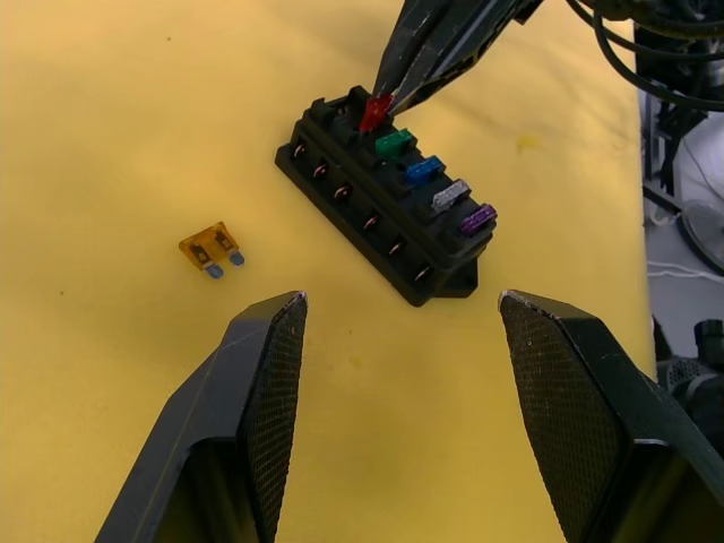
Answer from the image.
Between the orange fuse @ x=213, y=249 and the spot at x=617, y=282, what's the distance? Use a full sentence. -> The spot at x=617, y=282 lies at a distance from the orange fuse @ x=213, y=249 of about 19.9 centimetres.
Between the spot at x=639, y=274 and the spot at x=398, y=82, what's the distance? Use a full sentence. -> The spot at x=398, y=82 lies at a distance from the spot at x=639, y=274 of about 17.2 centimetres.
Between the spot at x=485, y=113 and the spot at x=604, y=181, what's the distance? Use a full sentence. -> The spot at x=604, y=181 lies at a distance from the spot at x=485, y=113 of about 8.6 centimetres.
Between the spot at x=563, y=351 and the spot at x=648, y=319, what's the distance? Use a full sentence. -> The spot at x=648, y=319 lies at a distance from the spot at x=563, y=351 of about 19.3 centimetres.
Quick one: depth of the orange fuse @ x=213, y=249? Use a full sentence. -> The z-distance from the camera to the orange fuse @ x=213, y=249 is 15.5 centimetres.
